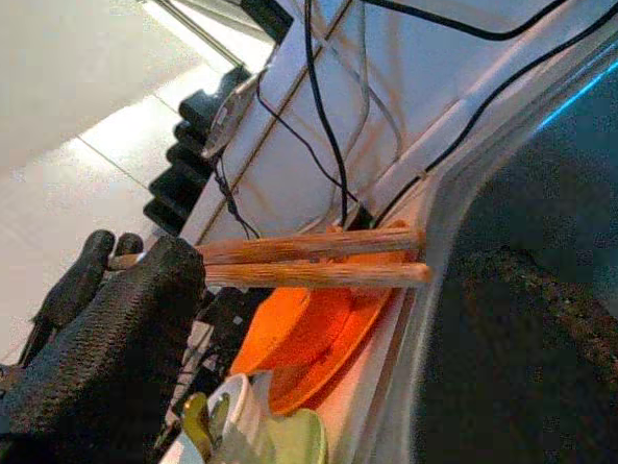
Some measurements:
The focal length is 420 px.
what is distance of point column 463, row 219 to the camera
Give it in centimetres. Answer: Roughly 36.4 cm.
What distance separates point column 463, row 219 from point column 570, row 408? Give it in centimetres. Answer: Roughly 31.1 cm.
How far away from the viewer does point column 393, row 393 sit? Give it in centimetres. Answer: Roughly 26.0 cm.
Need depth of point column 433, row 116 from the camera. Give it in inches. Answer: Roughly 19.1 in.
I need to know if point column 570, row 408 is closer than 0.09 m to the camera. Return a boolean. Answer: True
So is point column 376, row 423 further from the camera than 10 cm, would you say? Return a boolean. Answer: True
